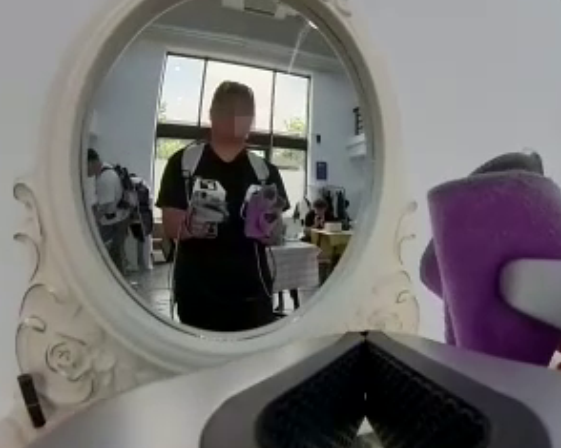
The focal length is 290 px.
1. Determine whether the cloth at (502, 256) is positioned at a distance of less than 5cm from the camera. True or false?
false
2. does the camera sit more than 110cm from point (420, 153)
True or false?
false
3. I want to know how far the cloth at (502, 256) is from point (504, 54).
The distance from the cloth at (502, 256) to point (504, 54) is 81.2cm.
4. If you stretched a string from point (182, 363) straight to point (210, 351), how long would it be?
Measured in 3D, the distance from point (182, 363) to point (210, 351) is 4.3cm.
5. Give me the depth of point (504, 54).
Looking through the camera, point (504, 54) is about 54.4cm away.
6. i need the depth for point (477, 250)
The range from the camera to point (477, 250) is 11.7cm.
